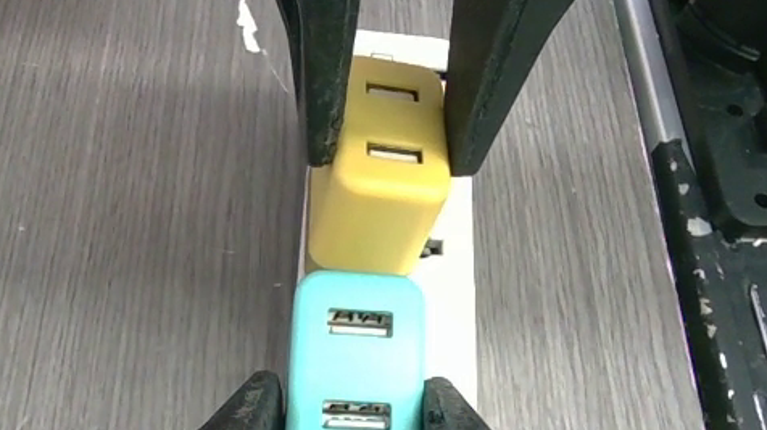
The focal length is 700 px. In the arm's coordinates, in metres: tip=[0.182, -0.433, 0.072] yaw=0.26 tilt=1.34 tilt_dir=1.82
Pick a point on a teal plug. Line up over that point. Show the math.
Teal plug: pixel (355, 380)
Spot straight below the gripper: (345, 392)
Error right in the image ≈ 0.001 m
Error up in the image ≈ -0.005 m
Image right, in the arm's axes = (cos(yaw), sin(yaw)) = (cos(0.26), sin(0.26)) = (0.966, 0.257)
Image up, in the arm's axes = (-sin(yaw), cos(yaw)) = (-0.257, 0.966)
Move = error right · image right + error up · image up = 0.001 · (0.966, 0.257) + (-0.005) · (-0.257, 0.966) = (0.002, -0.005) m
Target = tip + move = (0.182, -0.433) + (0.002, -0.005) = (0.184, -0.438) m
Length of the move = √(0.002² + (-0.005)²) = 0.005 m
Already lined up (within 0.02 m)? 0.005 < 0.02, so yes
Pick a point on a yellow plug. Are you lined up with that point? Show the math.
Yellow plug: pixel (379, 192)
Spot straight below the gripper: (345, 392)
Error right in the image ≈ 0.005 m
Error up in the image ≈ 0.036 m
Image right, in the arm's axes = (cos(yaw), sin(yaw)) = (cos(0.26), sin(0.26)) = (0.966, 0.257)
Image up, in the arm's axes = (-sin(yaw), cos(yaw)) = (-0.257, 0.966)
Move = error right · image right + error up · image up = 0.005 · (0.966, 0.257) + 0.036 · (-0.257, 0.966) = (-0.004, 0.036) m
Target = tip + move = (0.182, -0.433) + (-0.004, 0.036) = (0.178, -0.397) m
Length of the move = √((-0.004)² + 0.036²) = 0.036 m
Lined up (within 0.02 m)? 0.036 ≥ 0.02, so no
